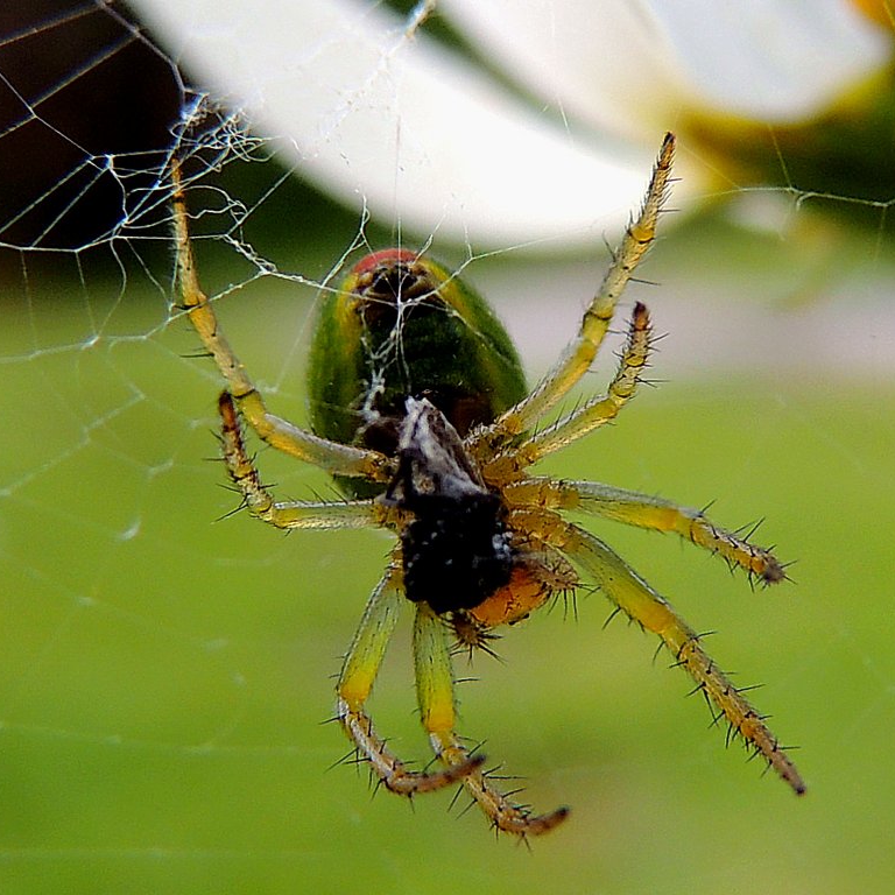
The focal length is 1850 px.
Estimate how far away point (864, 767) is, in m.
0.05
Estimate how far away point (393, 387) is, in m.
0.04
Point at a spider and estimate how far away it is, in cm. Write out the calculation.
Pixel: (469, 487)
Edge pixels: (177, 162), (797, 793)
Apparent size = sqrt((797 - 177)^2 + (793 - 162)^2) = 885 px
Physical size ≈ 1.8 cm
Distance from the camera = focal length * physical size / apparent size = 1850 * 1.8 / 885 = 3.8 cm
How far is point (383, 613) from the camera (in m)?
0.04
